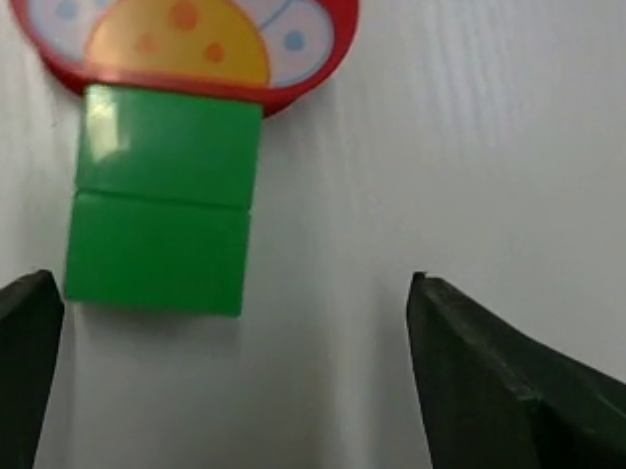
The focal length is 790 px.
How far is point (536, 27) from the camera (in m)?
0.181
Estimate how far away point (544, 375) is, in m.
0.095
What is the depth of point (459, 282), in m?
0.178
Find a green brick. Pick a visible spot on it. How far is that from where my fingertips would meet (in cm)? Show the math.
Where the fingertips would meet: at (231, 298), depth ≈ 14.9 cm
Green brick: at (149, 143), depth ≈ 13.8 cm
Forward = object depth − fingertip depth = 13.8 − 14.9 = -1.1 cm
Right of the fingertips ≈ -1.4 cm
Down from the fingertips ≈ -2.8 cm
Total distance = √(forward² + right² + down²) = √((-1.1)² + (-1.4)² + (-2.8)²) = 3.3 cm
